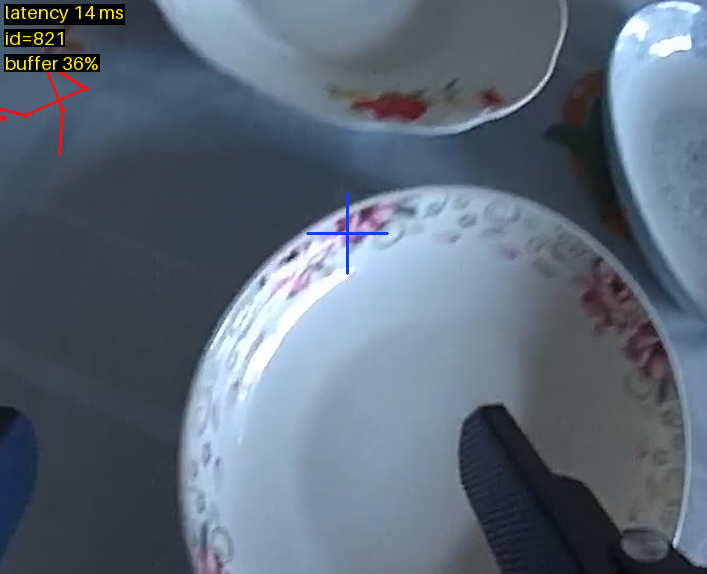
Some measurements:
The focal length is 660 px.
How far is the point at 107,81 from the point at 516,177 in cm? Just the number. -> 16.2
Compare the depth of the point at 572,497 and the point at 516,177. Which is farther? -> point at 516,177
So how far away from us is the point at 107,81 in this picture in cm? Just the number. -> 21.8
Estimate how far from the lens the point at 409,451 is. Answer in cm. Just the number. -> 21.1
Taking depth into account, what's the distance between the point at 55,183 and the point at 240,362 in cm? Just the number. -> 9.1
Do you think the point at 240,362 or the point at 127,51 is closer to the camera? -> point at 240,362
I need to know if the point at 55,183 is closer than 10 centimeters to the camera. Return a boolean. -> false
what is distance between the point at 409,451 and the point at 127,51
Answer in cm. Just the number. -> 17.6
